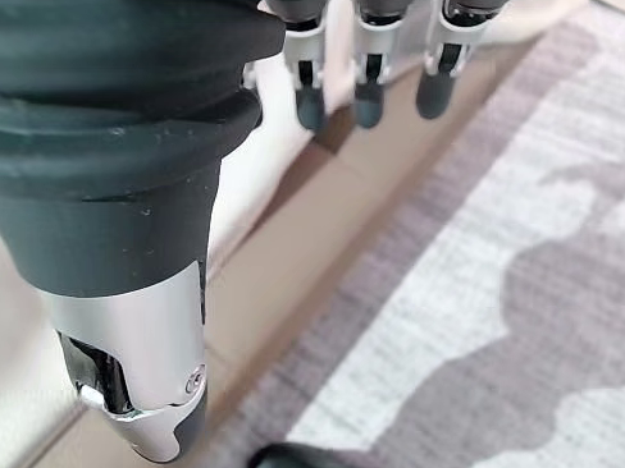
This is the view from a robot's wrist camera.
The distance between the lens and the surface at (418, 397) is 22in.
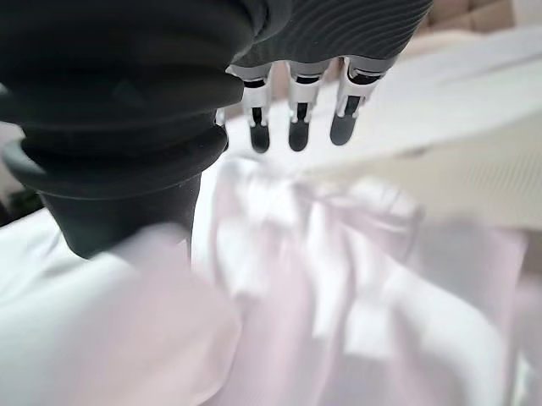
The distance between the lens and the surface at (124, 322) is 3in.
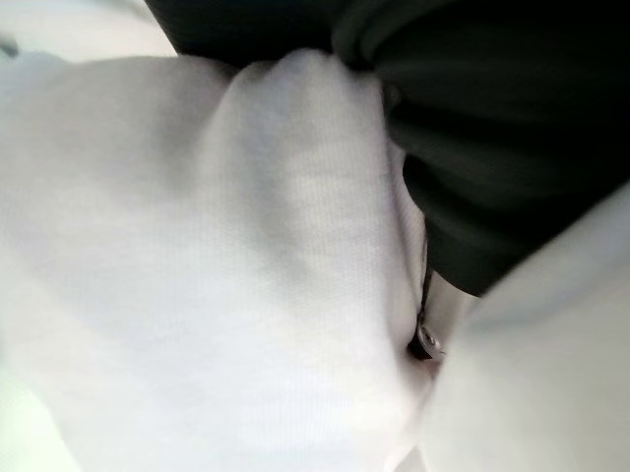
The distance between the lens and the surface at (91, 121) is 3in.
